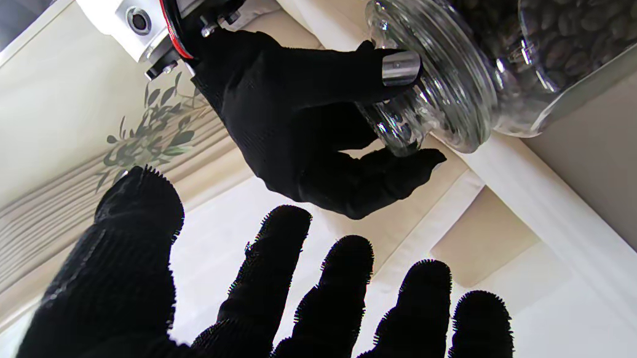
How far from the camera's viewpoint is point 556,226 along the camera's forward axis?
426 millimetres

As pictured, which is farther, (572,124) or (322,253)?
(322,253)

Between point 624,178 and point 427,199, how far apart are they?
8.07 inches

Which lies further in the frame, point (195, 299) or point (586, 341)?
point (195, 299)

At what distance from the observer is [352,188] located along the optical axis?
0.693 ft

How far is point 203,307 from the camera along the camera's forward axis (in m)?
0.501

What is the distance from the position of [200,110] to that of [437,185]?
0.500 meters

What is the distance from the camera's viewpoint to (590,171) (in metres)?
0.381

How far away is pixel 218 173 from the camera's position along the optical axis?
0.608 m

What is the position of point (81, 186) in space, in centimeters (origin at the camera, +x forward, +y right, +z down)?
(67.9, -51.4, 1.6)

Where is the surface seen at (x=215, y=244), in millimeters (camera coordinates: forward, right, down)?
(543, -172, 110)

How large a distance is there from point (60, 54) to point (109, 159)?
0.418 meters

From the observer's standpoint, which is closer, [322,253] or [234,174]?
[322,253]

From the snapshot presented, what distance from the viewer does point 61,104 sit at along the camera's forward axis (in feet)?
2.646

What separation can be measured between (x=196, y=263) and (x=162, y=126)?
34.5 centimetres

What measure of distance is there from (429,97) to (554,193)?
365 millimetres

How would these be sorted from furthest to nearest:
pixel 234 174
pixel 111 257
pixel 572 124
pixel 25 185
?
1. pixel 25 185
2. pixel 234 174
3. pixel 572 124
4. pixel 111 257

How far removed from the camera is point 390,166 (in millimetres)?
202

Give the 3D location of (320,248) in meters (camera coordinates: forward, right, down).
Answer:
(0.499, 0.002, 0.103)

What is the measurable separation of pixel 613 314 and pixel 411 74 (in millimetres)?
406

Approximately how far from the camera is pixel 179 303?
515 mm

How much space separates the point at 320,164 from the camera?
0.707 feet

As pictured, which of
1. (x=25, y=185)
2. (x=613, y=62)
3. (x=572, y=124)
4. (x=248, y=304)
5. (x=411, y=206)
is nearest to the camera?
(x=248, y=304)
